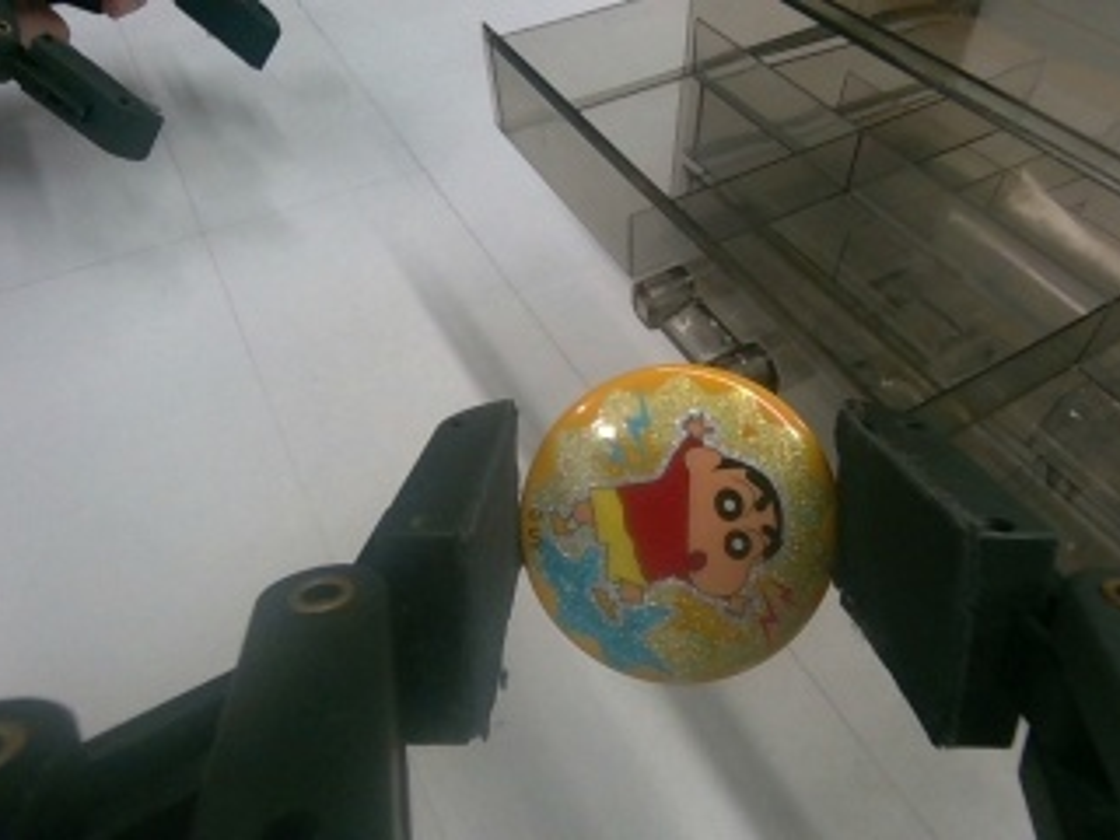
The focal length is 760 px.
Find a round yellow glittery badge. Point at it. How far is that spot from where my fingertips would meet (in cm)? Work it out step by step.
Where the fingertips would meet: pixel (671, 463), depth ≈ 11.2 cm
Round yellow glittery badge: pixel (677, 505), depth ≈ 8.5 cm
Forward = object depth - fingertip depth = 8.5 - 11.2 = -2.7 cm
Right of the fingertips ≈ -0.1 cm
Down from the fingertips ≈ 0.3 cm
Total distance = √(forward² + right² + down²) = √((-2.7)² + (-0.1)² + 0.3²) = 2.7 cm
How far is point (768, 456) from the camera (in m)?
0.087
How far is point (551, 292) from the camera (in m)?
0.276
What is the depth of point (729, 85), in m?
0.221
